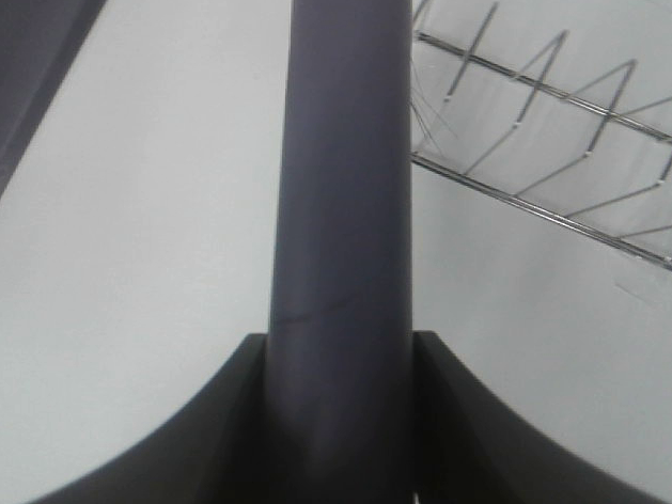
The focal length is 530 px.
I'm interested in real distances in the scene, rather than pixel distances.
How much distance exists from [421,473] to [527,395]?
0.939 feet

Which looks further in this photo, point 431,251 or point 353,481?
point 431,251

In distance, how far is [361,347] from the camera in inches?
4.08

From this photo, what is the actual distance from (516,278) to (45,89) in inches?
13.64

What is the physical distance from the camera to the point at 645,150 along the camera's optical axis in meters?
0.369

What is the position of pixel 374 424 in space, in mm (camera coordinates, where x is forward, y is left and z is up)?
(101, -7, -32)

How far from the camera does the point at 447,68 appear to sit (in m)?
0.369

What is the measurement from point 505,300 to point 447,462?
29.3 cm

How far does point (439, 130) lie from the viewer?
0.368 meters

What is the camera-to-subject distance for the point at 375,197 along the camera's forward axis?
0.111 metres

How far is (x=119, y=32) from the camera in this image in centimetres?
36.7

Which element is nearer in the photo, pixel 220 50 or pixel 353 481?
pixel 353 481

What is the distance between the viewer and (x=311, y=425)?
0.100 metres

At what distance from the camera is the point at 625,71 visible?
1.212ft

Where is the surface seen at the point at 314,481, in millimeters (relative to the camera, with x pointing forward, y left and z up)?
(98, 4, -41)

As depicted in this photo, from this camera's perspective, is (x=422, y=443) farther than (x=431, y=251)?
No

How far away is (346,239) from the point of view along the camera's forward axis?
10.8cm

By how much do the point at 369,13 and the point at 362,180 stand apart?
0.041 meters

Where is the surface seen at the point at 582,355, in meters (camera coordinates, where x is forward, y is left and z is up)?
(0.363, -0.165, -0.069)

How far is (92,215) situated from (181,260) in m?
0.067

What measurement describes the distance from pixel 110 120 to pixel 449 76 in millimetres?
235
